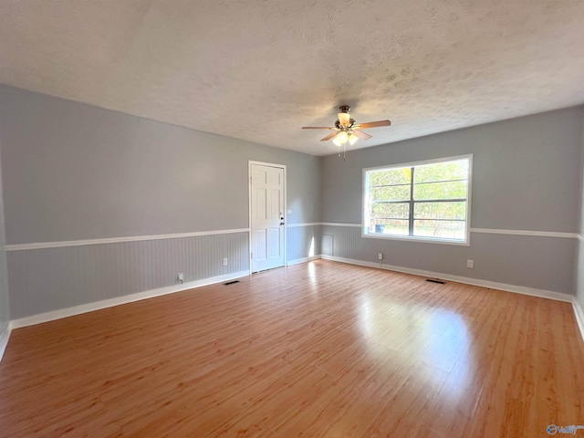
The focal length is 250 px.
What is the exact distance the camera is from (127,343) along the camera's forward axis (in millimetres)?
2502

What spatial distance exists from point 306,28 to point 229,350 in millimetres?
2779

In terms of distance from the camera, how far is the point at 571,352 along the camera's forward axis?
2309 mm

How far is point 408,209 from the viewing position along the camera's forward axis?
16.7 ft

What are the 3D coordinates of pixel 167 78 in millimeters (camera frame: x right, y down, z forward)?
(-1264, -1430, 2555)

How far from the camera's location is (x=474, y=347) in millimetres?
2408

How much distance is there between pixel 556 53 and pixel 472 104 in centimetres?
109

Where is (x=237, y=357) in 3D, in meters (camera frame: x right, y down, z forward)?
(-0.49, 1.24, 2.27)

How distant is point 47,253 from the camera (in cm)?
298

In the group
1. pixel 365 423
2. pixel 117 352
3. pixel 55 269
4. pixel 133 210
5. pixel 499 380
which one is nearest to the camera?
pixel 365 423

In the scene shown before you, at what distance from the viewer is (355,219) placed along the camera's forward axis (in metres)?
5.88

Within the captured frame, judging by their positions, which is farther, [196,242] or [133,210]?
[196,242]

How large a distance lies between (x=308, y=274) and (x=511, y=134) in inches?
160

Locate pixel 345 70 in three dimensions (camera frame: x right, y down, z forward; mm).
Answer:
(510, -1418, 2408)

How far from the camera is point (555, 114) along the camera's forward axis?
3545 mm

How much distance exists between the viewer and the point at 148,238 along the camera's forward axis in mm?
3762

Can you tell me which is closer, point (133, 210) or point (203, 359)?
point (203, 359)

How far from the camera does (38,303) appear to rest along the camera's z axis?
115 inches

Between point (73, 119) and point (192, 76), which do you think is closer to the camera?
point (192, 76)

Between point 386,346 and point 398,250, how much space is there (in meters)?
3.10

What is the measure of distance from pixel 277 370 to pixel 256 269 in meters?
3.21

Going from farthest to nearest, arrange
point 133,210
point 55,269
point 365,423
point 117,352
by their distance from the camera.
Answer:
1. point 133,210
2. point 55,269
3. point 117,352
4. point 365,423

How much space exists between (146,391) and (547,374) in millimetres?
3120
